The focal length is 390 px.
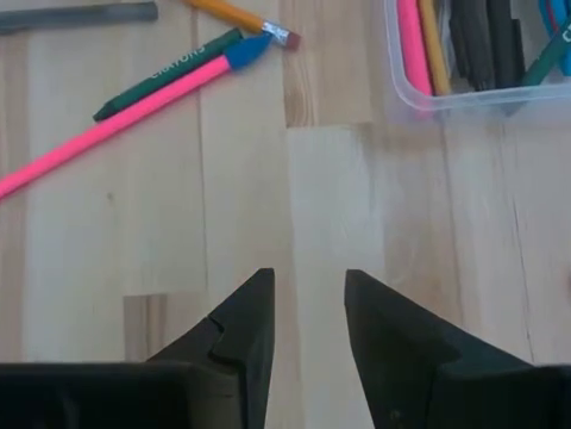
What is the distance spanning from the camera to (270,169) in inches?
7.78

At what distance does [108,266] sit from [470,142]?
0.636ft

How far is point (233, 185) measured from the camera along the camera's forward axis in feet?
0.647

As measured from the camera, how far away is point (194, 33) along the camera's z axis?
0.677ft

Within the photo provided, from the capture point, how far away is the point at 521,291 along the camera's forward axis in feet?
0.619

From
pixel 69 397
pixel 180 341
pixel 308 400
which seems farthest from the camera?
pixel 308 400

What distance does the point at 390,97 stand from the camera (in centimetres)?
20.0

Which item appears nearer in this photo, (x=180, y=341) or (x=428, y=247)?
(x=180, y=341)

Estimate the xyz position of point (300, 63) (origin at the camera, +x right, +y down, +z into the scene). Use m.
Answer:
(0.008, -0.079, 0.203)

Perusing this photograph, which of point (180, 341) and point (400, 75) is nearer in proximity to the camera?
point (180, 341)

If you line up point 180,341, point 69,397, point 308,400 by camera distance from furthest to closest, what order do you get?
point 308,400 → point 180,341 → point 69,397

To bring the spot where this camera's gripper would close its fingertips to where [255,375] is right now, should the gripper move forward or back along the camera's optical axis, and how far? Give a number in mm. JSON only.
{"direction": "back", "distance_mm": 40}

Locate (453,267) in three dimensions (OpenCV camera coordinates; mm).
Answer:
(82, 26, 191)

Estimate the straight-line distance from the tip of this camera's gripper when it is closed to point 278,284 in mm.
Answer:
85

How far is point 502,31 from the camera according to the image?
0.624 feet

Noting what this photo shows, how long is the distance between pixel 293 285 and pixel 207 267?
0.044m

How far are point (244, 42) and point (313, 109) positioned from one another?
4.9 centimetres

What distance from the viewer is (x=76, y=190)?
19.9cm

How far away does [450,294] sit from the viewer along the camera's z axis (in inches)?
7.45

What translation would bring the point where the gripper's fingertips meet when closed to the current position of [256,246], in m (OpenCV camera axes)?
(-0.022, -0.004, 0.085)

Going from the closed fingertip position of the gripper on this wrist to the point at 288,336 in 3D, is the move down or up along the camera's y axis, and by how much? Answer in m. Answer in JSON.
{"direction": "down", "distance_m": 0.040}

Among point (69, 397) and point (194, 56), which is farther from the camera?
point (194, 56)

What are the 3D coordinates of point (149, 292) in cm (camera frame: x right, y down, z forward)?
(-6.9, 3.9, 19.3)

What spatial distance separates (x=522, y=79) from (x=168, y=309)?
20.5 centimetres

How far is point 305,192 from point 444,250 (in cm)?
7.4

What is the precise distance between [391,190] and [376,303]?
12.2cm

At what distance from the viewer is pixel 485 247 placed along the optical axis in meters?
0.191
